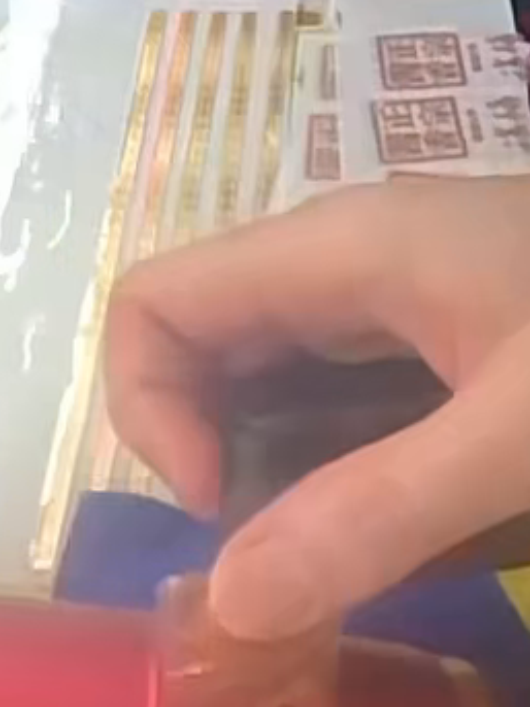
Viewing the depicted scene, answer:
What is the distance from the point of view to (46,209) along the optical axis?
42.1 centimetres

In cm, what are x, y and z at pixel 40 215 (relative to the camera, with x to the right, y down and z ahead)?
(-7.6, -4.7, 42.0)

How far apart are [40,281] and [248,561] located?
8.63 inches

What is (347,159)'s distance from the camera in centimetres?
43.1

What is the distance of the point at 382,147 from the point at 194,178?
0.07 m

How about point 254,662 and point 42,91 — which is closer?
point 254,662

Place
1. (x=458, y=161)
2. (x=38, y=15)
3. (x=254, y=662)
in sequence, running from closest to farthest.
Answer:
(x=254, y=662) < (x=458, y=161) < (x=38, y=15)

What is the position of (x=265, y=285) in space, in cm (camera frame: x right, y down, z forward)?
(0.0, -1.2, 22.2)

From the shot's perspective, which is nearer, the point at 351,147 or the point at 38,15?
the point at 351,147

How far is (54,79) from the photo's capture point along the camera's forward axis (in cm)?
45.9

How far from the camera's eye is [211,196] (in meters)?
0.43

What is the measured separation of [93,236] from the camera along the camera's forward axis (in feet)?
1.36

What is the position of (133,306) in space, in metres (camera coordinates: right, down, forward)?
(-0.024, -0.009, 0.231)

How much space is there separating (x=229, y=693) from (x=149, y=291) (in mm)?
72

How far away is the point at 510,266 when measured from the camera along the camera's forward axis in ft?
0.68

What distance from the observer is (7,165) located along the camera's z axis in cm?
43.6

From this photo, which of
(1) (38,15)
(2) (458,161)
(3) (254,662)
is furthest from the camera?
(1) (38,15)

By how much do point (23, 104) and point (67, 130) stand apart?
0.02 m

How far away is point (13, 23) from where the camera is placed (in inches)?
18.76

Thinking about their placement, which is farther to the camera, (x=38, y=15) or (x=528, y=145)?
(x=38, y=15)

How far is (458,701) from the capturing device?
0.23 metres

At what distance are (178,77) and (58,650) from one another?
0.29 m

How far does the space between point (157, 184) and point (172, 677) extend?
0.26 metres
